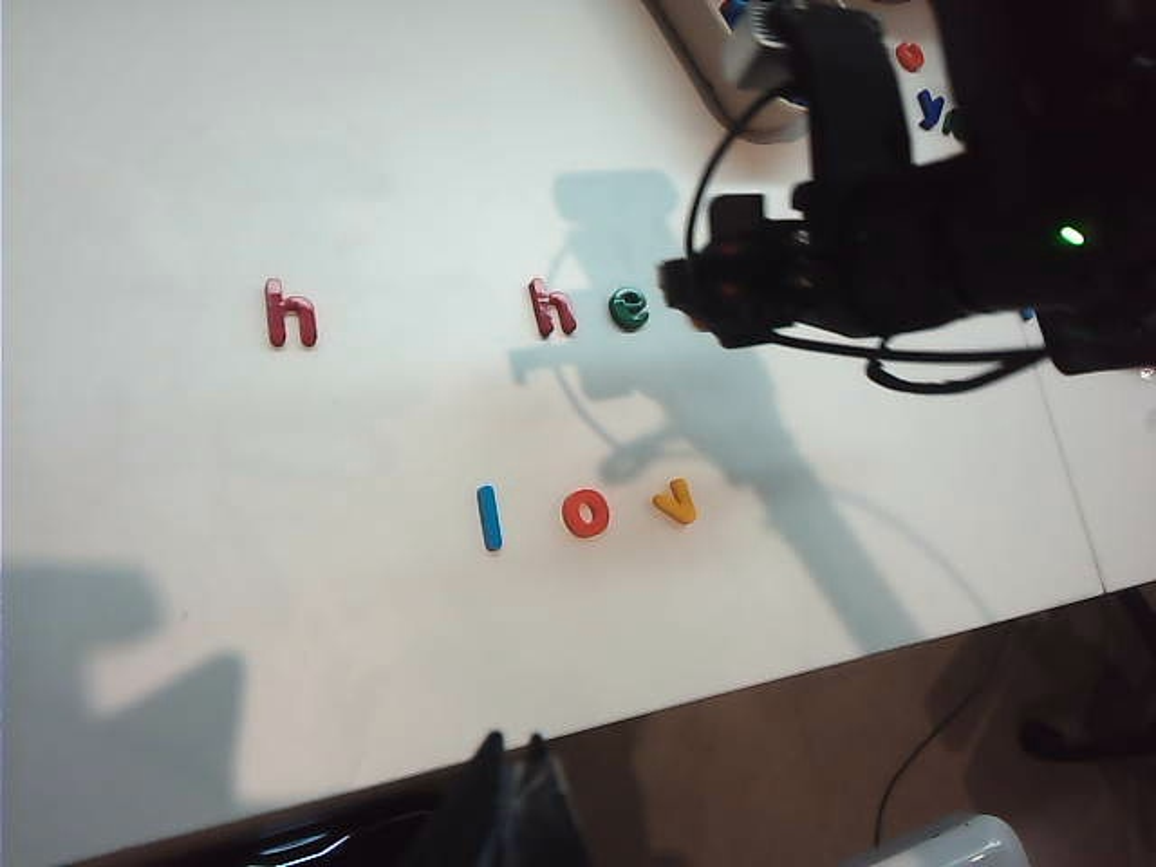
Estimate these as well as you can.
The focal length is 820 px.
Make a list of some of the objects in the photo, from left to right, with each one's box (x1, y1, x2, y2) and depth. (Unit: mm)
1. red letter h: [266, 278, 318, 347]; 382 mm
2. red letter h: [527, 278, 576, 338]; 442 mm
3. red letter o: [562, 489, 611, 538]; 417 mm
4. yellow letter v: [652, 479, 697, 524]; 444 mm

